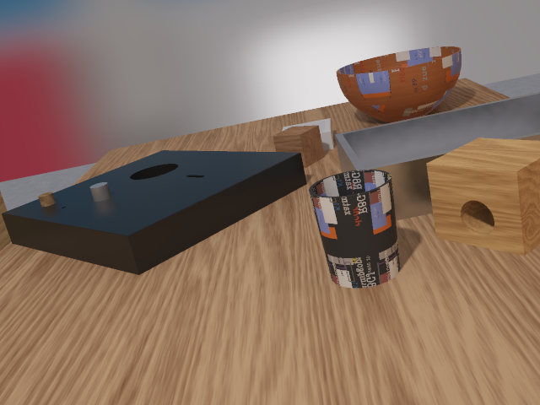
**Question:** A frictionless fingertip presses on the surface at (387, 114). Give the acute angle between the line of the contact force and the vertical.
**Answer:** around 40 deg

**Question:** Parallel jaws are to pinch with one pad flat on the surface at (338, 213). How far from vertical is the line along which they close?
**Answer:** around 87 deg

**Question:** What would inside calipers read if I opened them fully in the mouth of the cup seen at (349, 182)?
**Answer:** around 5 centimetres

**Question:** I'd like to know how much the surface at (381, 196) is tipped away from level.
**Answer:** around 87 deg

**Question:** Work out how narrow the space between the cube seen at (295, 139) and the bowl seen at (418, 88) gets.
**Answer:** around 10 centimetres

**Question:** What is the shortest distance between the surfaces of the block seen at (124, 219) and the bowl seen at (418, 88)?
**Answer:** around 18 centimetres

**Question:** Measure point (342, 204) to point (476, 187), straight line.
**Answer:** around 9 centimetres

